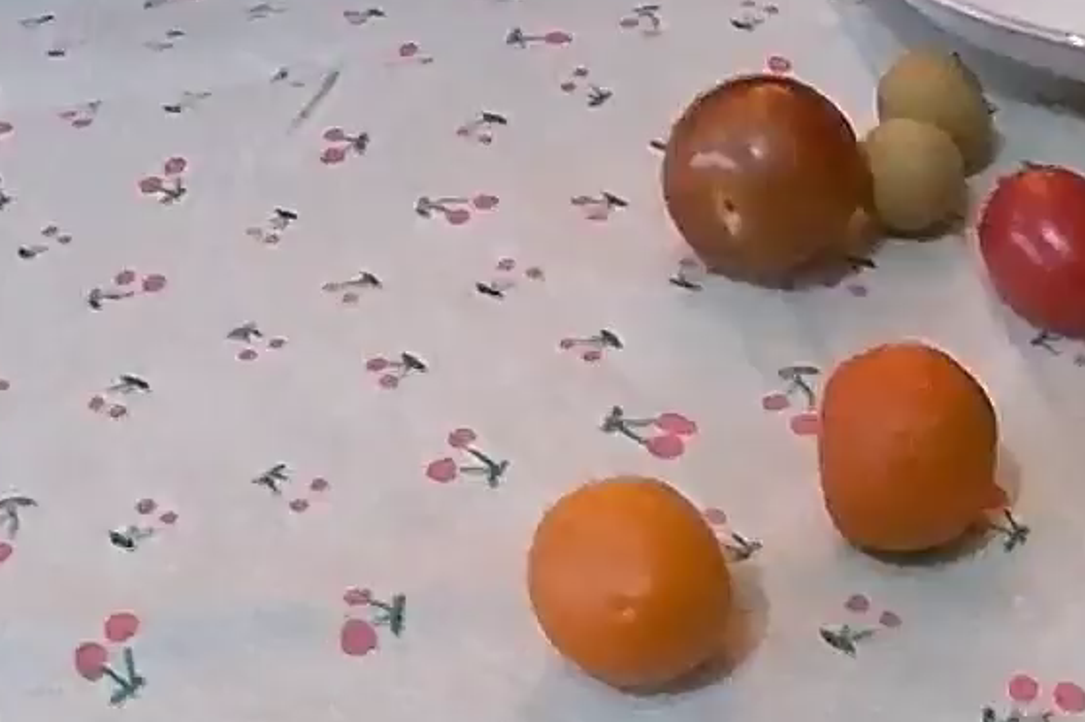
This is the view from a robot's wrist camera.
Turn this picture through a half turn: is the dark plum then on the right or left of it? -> left
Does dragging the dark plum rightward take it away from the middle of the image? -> yes
